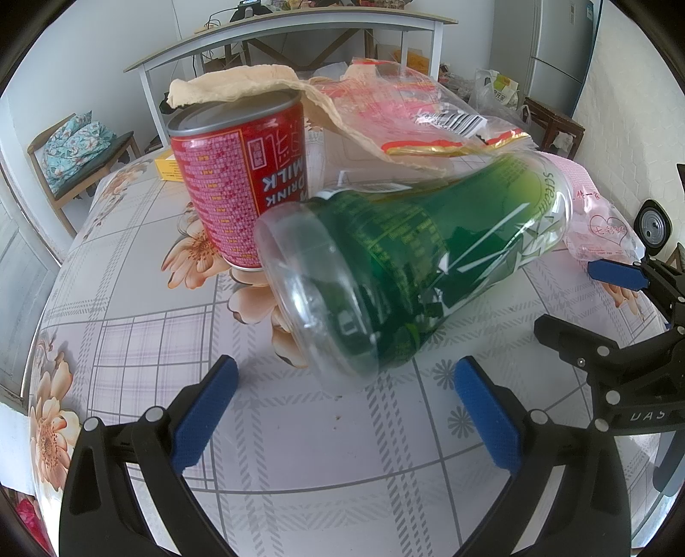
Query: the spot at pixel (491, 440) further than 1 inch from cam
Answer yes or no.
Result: Yes
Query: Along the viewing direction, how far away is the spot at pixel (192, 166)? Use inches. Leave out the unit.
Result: 3.7
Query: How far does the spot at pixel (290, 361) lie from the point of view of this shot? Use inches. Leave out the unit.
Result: 5.4
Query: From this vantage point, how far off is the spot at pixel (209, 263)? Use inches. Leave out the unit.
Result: 7.0
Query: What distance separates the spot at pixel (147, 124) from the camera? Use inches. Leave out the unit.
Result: 44.9
